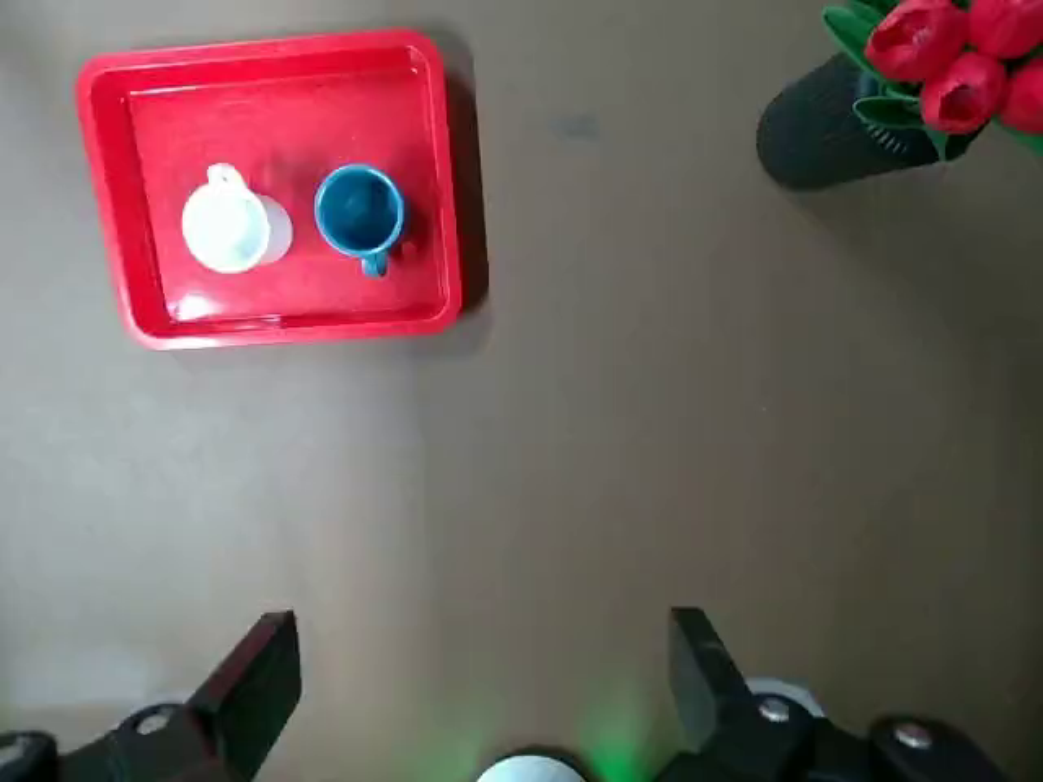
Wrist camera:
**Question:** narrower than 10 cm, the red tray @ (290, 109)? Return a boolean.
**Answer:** false

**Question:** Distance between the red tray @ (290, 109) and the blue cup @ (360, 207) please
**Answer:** about 11.0 cm

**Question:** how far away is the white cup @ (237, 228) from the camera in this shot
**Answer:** about 55.0 cm

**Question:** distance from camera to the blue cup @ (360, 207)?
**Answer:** about 58.5 cm

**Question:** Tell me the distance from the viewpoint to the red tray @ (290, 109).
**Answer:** about 57.9 cm

